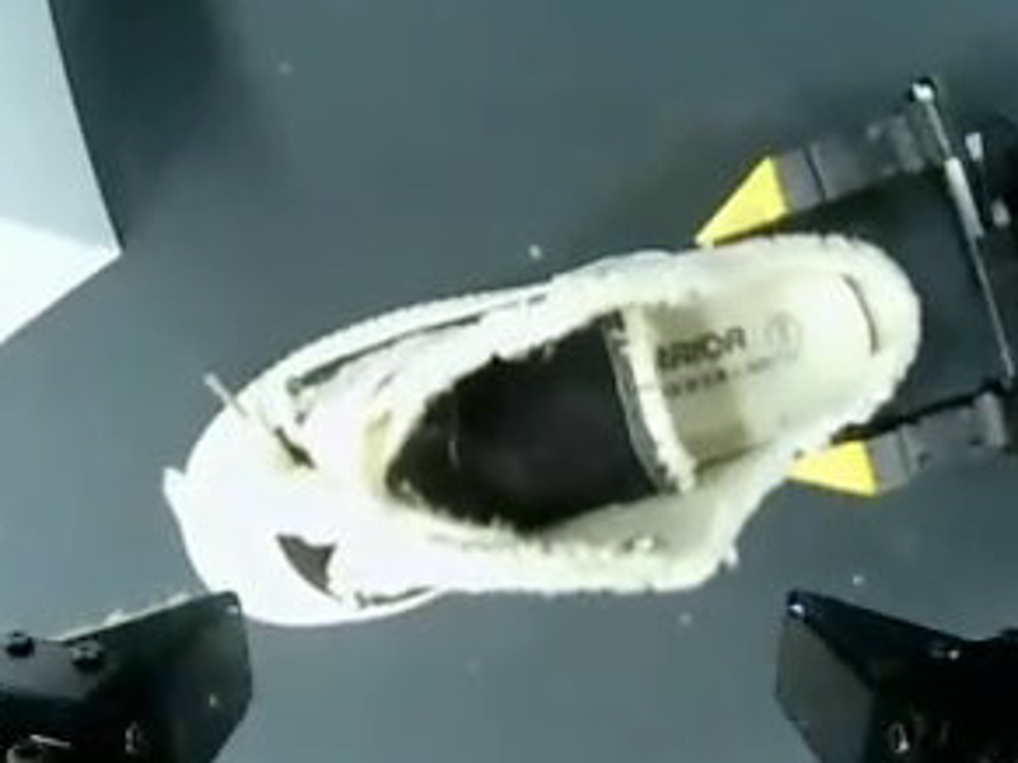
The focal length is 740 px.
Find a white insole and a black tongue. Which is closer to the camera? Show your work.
White insole: pixel (757, 365), depth ≈ 24.5 cm
Black tongue: pixel (526, 449), depth ≈ 21.0 cm
Comparison: 21.0 < 24.5
Closer: black tongue
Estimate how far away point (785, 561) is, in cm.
27.0
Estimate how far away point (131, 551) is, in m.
0.285
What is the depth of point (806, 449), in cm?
22.1
